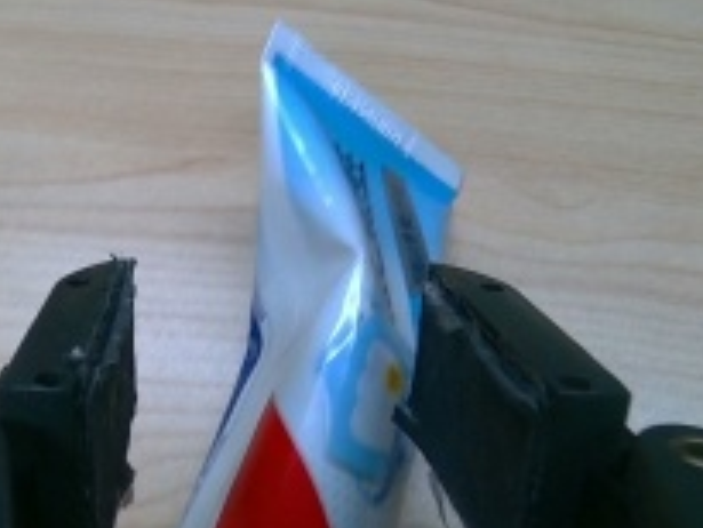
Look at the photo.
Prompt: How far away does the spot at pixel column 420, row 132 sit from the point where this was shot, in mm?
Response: The spot at pixel column 420, row 132 sits about 187 mm away.

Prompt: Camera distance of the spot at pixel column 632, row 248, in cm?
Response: About 17 cm from the camera.

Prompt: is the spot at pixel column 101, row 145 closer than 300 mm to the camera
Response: Yes

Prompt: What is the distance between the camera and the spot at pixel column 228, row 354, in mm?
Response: The camera is 157 mm from the spot at pixel column 228, row 354.

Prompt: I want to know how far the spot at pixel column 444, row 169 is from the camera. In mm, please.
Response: Its depth is about 174 mm.

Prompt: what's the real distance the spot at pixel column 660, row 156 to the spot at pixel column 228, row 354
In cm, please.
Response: It's about 11 cm.

